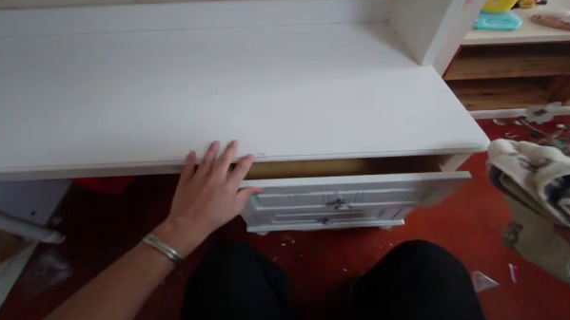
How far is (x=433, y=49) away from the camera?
0.567 meters

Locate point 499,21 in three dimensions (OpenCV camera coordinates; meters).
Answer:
(0.779, -0.644, 0.914)

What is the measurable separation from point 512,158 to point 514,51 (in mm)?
1140

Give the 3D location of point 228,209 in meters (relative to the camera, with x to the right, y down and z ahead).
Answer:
(-0.076, 0.084, 0.439)

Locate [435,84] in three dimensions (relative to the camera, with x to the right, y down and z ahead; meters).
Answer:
(0.324, -0.210, 0.592)

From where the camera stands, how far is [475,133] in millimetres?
518

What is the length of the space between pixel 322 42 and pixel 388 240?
1.019m

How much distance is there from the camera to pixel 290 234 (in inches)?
48.98

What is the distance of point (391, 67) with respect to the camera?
0.639m

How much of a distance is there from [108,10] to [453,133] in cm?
97.0

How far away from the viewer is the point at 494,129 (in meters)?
1.494

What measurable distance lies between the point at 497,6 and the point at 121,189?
5.838 ft

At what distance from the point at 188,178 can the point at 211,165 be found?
0.129ft

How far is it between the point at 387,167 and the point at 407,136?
0.335 feet

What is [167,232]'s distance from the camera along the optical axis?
40.4cm

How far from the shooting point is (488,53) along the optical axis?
3.474ft

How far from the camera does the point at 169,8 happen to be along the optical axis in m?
0.718

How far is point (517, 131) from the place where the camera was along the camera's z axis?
1431mm
